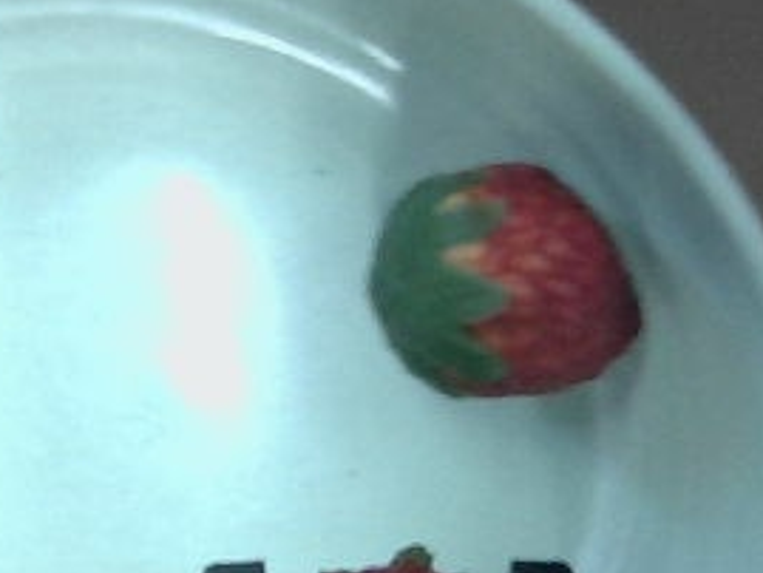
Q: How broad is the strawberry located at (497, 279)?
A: approx. 0.031 m
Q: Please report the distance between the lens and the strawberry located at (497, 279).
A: approx. 0.162 m
